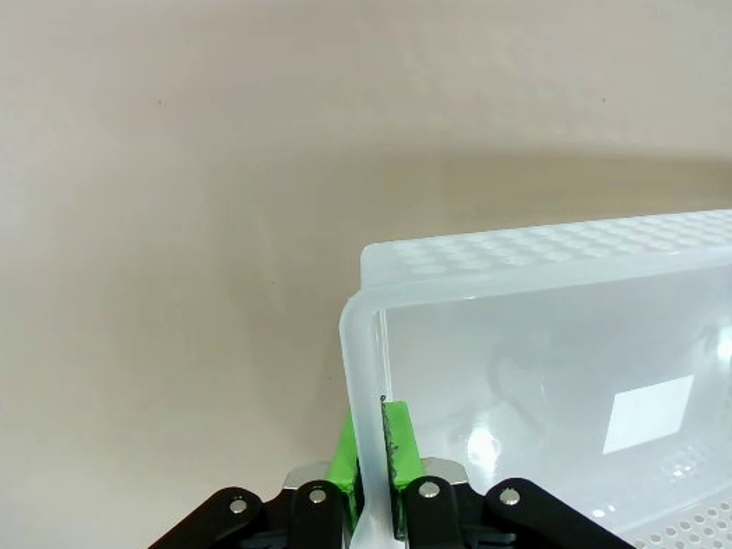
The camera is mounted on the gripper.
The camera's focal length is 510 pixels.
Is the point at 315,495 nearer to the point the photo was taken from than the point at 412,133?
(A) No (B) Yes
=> (B)
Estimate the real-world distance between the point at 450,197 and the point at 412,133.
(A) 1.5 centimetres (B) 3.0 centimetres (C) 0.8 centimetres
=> (B)
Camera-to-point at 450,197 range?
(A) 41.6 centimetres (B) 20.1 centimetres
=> (B)
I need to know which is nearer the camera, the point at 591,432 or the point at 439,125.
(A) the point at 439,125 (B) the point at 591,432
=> (A)
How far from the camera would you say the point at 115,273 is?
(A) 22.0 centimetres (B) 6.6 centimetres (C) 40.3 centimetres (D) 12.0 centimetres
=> (A)
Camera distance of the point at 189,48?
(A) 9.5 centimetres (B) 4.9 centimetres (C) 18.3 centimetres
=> (C)
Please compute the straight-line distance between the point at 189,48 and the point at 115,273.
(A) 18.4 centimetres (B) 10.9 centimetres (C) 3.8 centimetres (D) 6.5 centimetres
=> (B)
